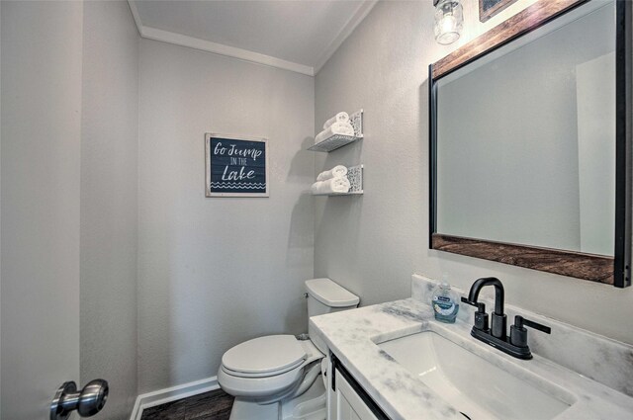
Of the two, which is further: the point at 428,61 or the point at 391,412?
the point at 428,61

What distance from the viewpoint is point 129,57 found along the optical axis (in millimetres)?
1383

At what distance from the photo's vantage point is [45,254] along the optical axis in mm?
433

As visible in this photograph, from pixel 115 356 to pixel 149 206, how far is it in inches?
34.3

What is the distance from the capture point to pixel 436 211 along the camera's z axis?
102 cm

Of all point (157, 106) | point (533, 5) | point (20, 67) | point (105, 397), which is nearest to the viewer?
point (20, 67)

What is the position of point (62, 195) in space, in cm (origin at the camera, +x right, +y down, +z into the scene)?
(-53, -3, 52)

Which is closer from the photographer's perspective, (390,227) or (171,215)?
(390,227)

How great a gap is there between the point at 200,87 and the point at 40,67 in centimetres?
151

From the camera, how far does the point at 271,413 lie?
1.36 meters

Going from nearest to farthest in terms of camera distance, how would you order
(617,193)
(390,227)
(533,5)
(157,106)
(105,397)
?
1. (105,397)
2. (617,193)
3. (533,5)
4. (390,227)
5. (157,106)

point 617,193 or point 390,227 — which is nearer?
point 617,193

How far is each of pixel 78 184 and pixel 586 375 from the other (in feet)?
4.53

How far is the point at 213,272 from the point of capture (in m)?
1.78

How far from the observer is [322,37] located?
1696 mm

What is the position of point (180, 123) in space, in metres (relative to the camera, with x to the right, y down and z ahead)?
(-0.94, -0.60, 1.70)

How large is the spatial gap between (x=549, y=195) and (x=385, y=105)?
2.74ft

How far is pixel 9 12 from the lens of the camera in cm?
34

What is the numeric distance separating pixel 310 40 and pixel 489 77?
1313 millimetres

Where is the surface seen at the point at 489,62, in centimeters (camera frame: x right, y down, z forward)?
(60, -51, 85)

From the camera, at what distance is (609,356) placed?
0.56 m

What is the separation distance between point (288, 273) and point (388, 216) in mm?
1067

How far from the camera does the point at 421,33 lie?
1072mm
